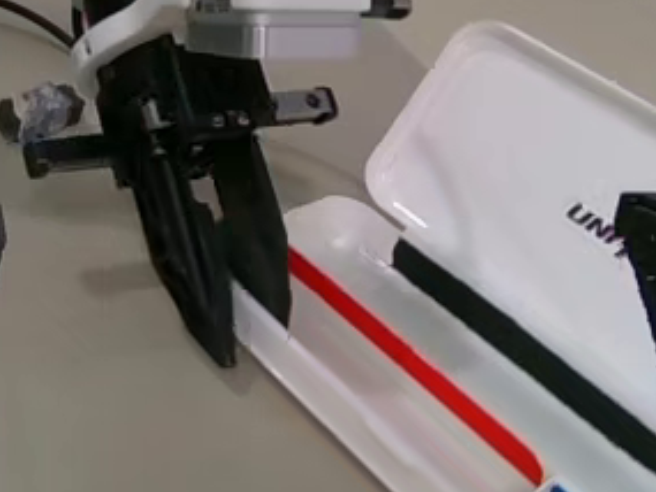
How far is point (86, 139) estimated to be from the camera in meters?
0.310

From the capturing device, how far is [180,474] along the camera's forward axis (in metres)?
0.260

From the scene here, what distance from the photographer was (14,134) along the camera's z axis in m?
0.361

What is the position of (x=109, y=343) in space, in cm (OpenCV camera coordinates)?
(-7.0, 3.1, 28.9)

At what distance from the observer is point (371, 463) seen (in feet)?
0.917

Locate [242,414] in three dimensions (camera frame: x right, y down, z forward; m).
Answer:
(-0.027, 0.052, 0.283)

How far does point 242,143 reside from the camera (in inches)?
12.56

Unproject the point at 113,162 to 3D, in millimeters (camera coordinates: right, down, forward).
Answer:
(-75, -29, 312)

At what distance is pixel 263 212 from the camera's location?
319 mm

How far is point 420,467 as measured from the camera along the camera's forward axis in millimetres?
272

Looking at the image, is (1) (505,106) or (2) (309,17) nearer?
(2) (309,17)

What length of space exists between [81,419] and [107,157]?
9.4 centimetres

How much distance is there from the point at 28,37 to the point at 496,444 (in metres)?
0.297

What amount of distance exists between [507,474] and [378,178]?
119 millimetres

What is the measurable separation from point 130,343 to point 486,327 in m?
0.129

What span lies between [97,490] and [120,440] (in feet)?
0.060

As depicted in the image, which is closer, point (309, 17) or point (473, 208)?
point (309, 17)

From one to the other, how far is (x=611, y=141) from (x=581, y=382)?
0.275ft

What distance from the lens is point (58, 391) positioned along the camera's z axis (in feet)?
0.881

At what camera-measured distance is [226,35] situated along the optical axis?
257 mm
